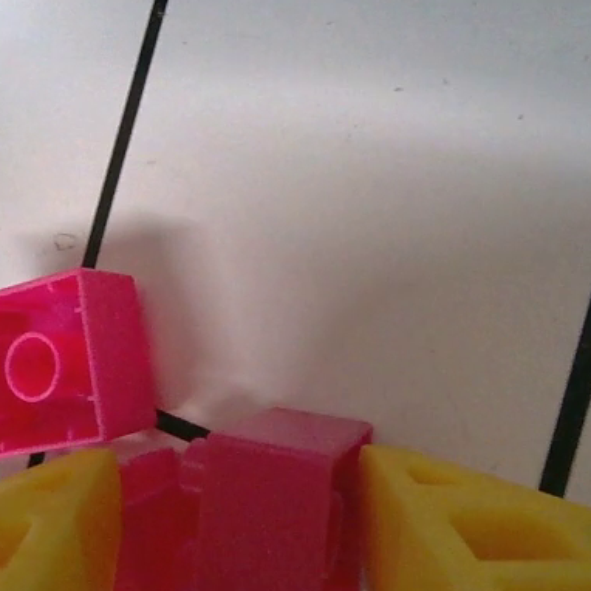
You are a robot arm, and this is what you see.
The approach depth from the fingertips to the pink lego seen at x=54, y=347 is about 1.0in.
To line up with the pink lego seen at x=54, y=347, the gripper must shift left.
